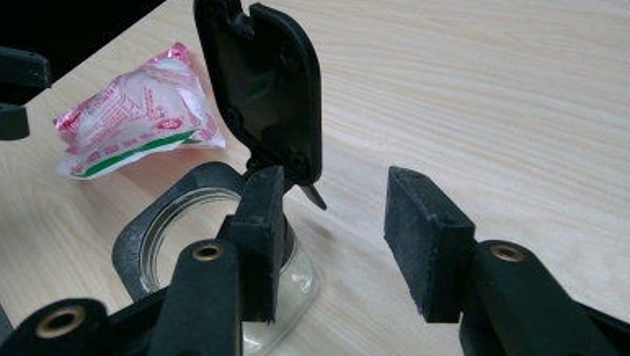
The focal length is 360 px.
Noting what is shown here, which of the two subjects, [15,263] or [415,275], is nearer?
[415,275]

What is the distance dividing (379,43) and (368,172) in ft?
0.508

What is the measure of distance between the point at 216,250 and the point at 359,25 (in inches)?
14.01

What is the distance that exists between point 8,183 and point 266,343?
32.7 cm

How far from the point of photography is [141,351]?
60 mm

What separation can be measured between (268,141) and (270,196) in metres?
0.084

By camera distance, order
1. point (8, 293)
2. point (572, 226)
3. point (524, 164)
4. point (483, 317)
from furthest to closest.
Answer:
point (8, 293)
point (524, 164)
point (572, 226)
point (483, 317)

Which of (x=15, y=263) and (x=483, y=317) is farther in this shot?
(x=15, y=263)

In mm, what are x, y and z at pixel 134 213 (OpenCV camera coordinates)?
(-150, 29, 290)

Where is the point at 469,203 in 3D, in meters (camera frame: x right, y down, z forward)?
(0.101, 0.016, 0.234)

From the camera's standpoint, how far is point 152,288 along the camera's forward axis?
0.526 feet

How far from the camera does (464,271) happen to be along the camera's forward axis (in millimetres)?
77

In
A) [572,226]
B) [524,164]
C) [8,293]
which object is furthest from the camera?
[8,293]

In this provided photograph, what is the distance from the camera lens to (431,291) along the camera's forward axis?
0.260ft

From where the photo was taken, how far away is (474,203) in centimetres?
23.4

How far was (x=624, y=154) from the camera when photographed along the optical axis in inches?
9.14

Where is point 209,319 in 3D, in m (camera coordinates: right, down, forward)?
(-0.016, 0.021, 0.053)

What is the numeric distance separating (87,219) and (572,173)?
1.208 ft

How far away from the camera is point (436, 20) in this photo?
1.150 ft

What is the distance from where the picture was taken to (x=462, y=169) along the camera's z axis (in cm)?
25.0

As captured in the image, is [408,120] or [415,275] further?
[408,120]

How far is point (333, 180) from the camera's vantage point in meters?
0.266

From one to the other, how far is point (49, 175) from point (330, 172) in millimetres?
282
